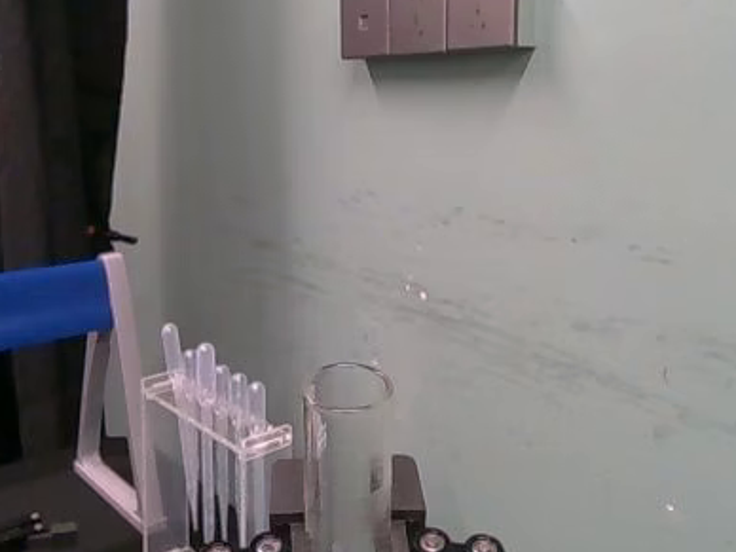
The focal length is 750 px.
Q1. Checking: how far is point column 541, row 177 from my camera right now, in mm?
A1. 781mm.

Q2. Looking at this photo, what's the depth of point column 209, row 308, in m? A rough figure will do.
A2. 1.33m.

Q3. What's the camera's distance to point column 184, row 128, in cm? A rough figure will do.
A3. 131cm.

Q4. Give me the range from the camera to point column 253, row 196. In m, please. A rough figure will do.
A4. 1.18m.

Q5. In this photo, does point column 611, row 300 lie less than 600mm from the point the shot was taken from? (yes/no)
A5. No.

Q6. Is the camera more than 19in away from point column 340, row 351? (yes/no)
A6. Yes.

